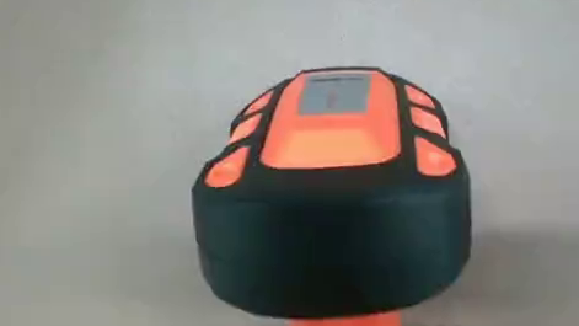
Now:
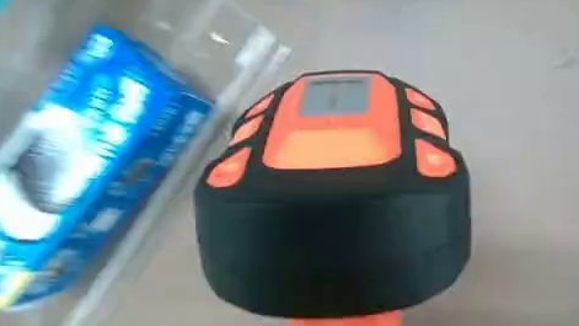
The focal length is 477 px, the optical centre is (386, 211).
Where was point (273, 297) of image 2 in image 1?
on the gripper
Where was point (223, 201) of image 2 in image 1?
on the gripper
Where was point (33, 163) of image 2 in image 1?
out of view
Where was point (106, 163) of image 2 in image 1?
out of view
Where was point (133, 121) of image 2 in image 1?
out of view
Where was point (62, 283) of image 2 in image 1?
out of view
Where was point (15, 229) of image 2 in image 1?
out of view
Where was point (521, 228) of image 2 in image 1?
[526, 85]
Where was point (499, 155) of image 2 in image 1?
out of view
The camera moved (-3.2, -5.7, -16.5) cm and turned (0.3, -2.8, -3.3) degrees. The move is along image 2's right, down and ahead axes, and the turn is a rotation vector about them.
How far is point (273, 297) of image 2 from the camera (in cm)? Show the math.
Same point in image 1: it moves with the camera, so can't triangulate
Estimated depth: about 8.5 cm
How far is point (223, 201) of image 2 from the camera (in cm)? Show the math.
Same point in image 1: it moves with the camera, so can't triangulate
Estimated depth: about 8.3 cm
